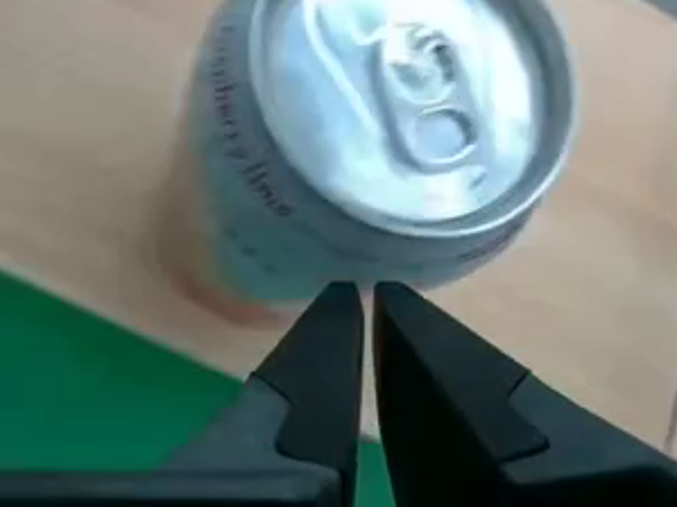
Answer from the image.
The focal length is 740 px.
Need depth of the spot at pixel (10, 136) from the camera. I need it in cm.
About 20.9 centimeters.
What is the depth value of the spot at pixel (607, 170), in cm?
About 27.2 centimeters.
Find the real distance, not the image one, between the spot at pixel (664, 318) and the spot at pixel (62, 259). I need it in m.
About 0.205 meters.
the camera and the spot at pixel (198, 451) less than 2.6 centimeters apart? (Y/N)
N.
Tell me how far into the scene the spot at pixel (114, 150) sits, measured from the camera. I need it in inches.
About 8.6 inches.
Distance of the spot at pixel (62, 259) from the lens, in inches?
About 8.2 inches.
